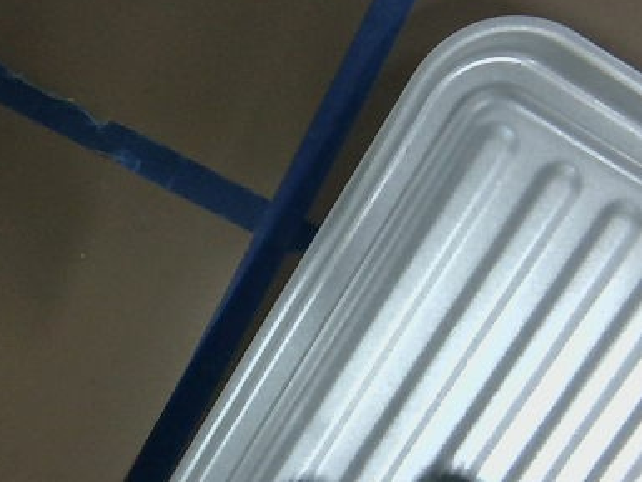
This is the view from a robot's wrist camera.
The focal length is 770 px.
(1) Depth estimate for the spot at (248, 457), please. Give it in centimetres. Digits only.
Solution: 21.6
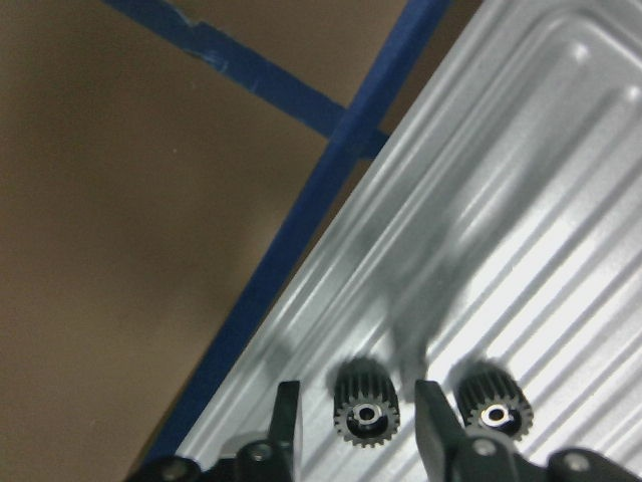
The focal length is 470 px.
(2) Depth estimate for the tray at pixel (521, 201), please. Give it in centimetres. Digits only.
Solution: 13.8
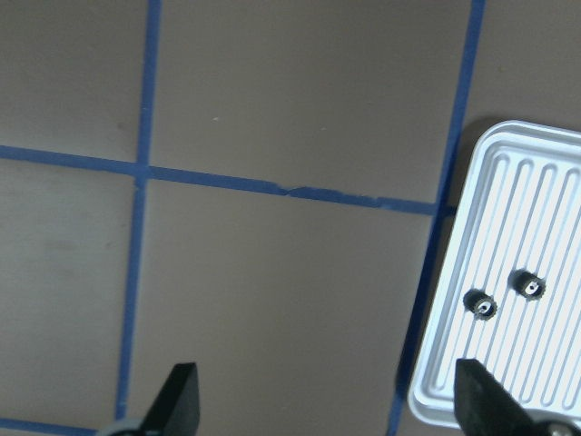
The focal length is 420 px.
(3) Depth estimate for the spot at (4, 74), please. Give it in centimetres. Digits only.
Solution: 30.7
